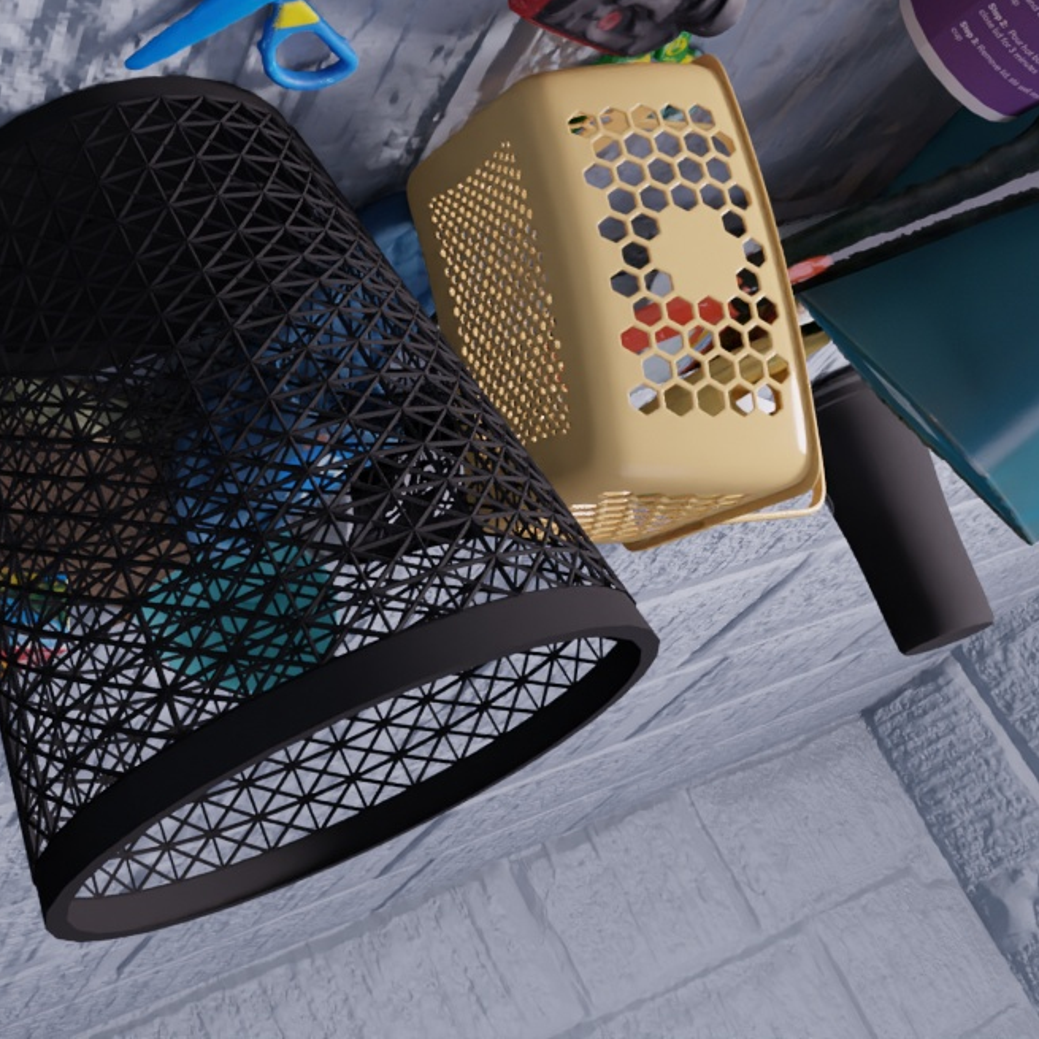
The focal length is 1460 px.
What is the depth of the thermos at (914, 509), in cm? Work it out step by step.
Opposite edges: (837, 369), (946, 645)
Physical size across the line of sight ~ 22.9 cm
Size in pixels = sqrt((946 - 837)**2 + (645 - 369)**2) = 297 px
Depth = focal length * physical size / size in pixels = 1460 * 22.9 / 297 = 112.6 cm
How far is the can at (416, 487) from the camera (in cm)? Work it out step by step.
Opposite edges: (317, 526), (540, 496)
Physical size across the line of sight ~ 12.7 cm
Size in pixels = sqrt((540 - 317)**2 + (526 - 496)**2) = 225 px
Depth = focal length * physical size / size in pixels = 1460 * 12.7 / 225 = 82.4 cm
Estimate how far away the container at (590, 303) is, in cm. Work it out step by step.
Opposite edges: (562, 69), (681, 538)
Physical size across the line of sight ~ 20.1 cm
Size in pixels = sqrt((681 - 562)**2 + (538 - 69)**2) = 484 px
Depth = focal length * physical size / size in pixels = 1460 * 20.1 / 484 = 60.6 cm
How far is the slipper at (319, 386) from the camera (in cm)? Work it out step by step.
Opposite edges: (388, 196), (388, 560)
Physical size across the line of sight ~ 16.8 cm
Size in pixels = 560 - 196 = 364 px
Depth = focal length * physical size / size in pixels = 1460 * 16.8 / 364 = 67.4 cm
